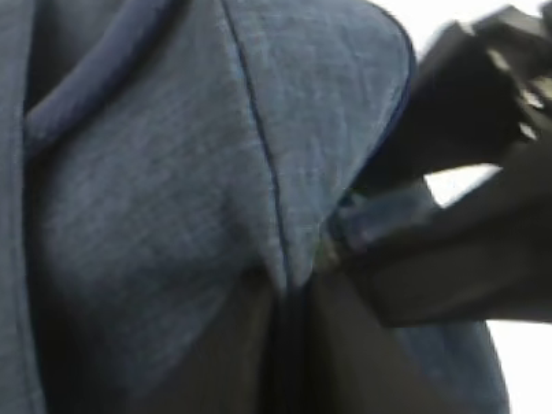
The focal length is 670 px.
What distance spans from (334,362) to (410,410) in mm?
13

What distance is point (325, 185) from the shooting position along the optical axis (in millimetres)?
113

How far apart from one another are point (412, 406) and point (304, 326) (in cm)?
2.9

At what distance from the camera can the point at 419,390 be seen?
8.2 cm

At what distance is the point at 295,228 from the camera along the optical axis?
0.355ft

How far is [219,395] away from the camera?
7.9cm

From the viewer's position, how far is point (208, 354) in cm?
8.9

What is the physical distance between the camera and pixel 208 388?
0.264ft

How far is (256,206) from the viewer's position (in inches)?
4.34

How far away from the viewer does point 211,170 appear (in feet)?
0.383

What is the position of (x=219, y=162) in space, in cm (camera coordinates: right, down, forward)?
(-1.0, -0.8, 11.6)

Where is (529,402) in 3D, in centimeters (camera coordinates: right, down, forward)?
(16.1, 12.3, 44.5)

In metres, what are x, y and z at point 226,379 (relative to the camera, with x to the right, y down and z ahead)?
(-0.006, 0.020, 0.083)

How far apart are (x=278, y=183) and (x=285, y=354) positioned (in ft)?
0.087

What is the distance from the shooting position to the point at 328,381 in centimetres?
8.7

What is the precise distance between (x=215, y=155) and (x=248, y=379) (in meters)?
0.045
